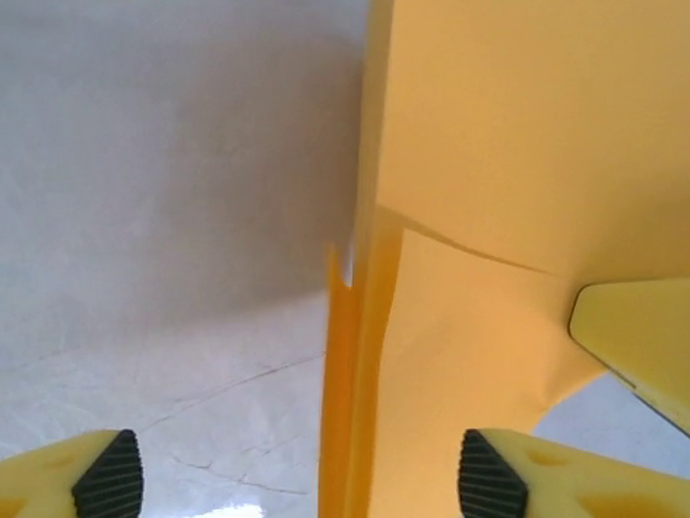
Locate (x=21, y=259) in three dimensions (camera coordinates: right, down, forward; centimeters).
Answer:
(-9.2, 0.0, 15.5)

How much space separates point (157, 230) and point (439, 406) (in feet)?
0.33

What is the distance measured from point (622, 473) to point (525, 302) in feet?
0.28

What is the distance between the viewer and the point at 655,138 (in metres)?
0.16

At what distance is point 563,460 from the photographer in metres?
0.08

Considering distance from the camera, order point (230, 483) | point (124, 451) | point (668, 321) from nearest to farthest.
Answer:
point (124, 451) → point (668, 321) → point (230, 483)

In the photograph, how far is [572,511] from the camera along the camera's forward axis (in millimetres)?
67

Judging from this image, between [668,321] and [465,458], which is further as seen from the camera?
[668,321]

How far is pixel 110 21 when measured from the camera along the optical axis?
168 mm

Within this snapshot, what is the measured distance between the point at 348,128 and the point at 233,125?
5.2 centimetres

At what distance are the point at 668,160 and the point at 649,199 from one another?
12 mm

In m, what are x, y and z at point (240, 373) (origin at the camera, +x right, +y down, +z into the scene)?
(-0.037, 0.040, 0.201)

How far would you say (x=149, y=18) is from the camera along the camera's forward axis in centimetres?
17.6

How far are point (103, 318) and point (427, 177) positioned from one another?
0.10 meters

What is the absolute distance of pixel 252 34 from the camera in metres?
0.20

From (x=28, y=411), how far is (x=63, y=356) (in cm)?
1.8

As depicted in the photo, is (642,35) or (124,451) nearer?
(124,451)

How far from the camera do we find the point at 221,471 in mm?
198

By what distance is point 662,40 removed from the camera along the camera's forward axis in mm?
159

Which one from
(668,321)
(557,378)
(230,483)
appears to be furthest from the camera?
(230,483)

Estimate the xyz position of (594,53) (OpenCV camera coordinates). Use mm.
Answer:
(66, -55, 156)

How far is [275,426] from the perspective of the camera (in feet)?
0.69

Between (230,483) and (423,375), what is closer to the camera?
(423,375)
